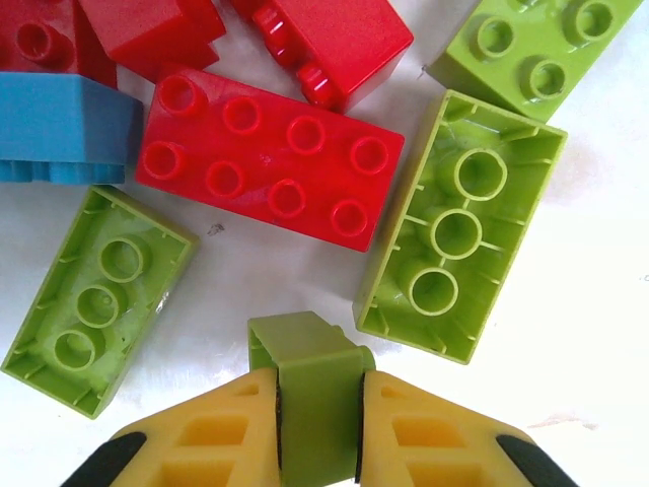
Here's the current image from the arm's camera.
How far left or right of the fingertips is the lime lego @ <305, 346>? Tell me briefly.
For the lime lego @ <305, 346>: 0.3 cm left.
Need depth of the lime lego @ <305, 346> from the camera. Tell me briefly.
8.8 cm, roughly.
